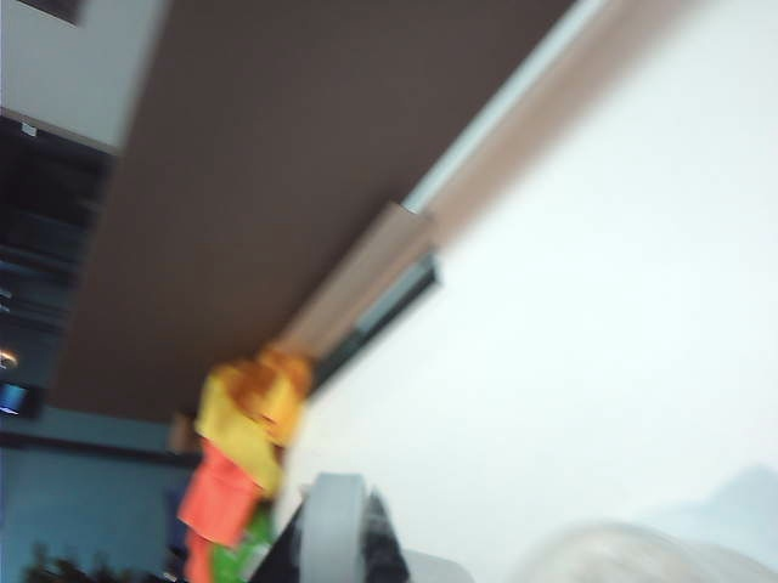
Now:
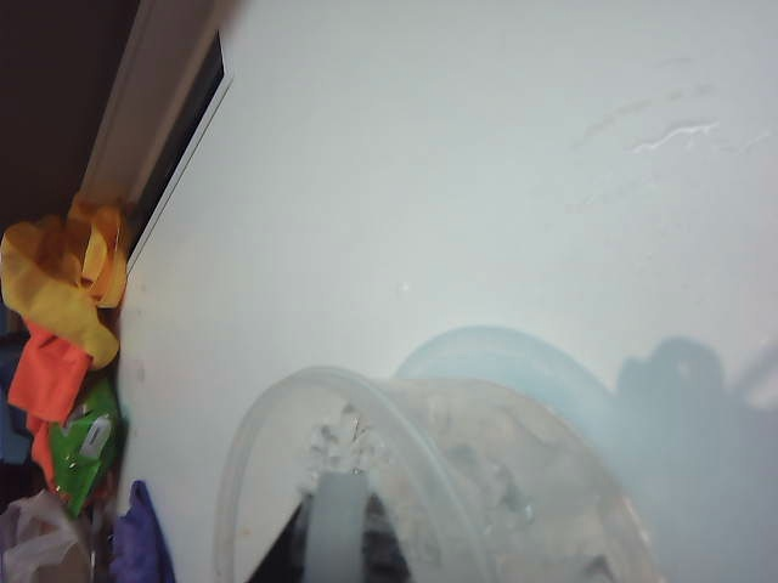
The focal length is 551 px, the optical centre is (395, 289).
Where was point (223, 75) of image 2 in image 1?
[432, 280]
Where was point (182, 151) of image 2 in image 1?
[380, 328]
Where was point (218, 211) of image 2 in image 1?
[418, 385]
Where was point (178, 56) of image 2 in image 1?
[387, 258]
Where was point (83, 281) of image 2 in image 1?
[264, 419]
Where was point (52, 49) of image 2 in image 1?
[295, 245]
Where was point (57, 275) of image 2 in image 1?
[244, 411]
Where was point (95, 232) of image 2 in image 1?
[284, 380]
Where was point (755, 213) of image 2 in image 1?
out of view
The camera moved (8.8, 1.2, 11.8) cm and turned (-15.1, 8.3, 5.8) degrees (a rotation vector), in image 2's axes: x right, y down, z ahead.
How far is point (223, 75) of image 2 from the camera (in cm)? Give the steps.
Same point in image 1: (432, 280)
Lens distortion: small
Corrected for the turn = (432, 280) rotated by (15.1, -8.3, -5.8) degrees = (343, 131)
Disparity in x = 343 - 223 = 120 px
Pixels from centre = 343 - 395 = -52 px
Depth = (focal length · move right - pixels from centre · move ahead) / disparity = (551 · 8.8 - (-52) · 11.8) / 120 = (4848.8 - (-613.6)) / 120 = 5462.4 / 120 = 45.5 cm
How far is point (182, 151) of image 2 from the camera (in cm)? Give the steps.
Same point in image 1: (380, 328)
Lens distortion: small
Corrected for the turn = (380, 328) rotated by (15.1, -8.3, -5.8) degrees = (295, 186)
Disparity in x = 295 - 182 = 113 px
Pixels from centre = 295 - 395 = -100 px
Depth = (focal length · move right - pixels from centre · move ahead) / disparity = (551 · 8.8 - (-100) · 11.8) / 113 = (4848.8 - (-1180)) / 113 = 6028.8 / 113 = 53.4 cm
